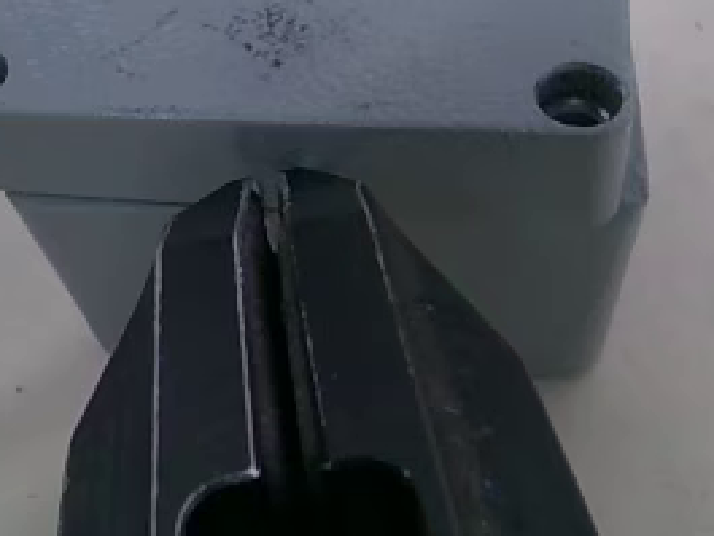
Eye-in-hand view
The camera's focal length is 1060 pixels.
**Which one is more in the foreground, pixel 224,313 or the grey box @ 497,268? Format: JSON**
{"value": "pixel 224,313"}

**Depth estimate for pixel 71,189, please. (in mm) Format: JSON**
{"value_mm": 110}

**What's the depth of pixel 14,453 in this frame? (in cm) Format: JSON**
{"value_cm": 15.1}

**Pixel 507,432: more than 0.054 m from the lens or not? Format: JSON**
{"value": true}

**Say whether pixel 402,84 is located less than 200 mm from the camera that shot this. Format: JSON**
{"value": true}

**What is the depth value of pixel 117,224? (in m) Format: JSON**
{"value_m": 0.115}

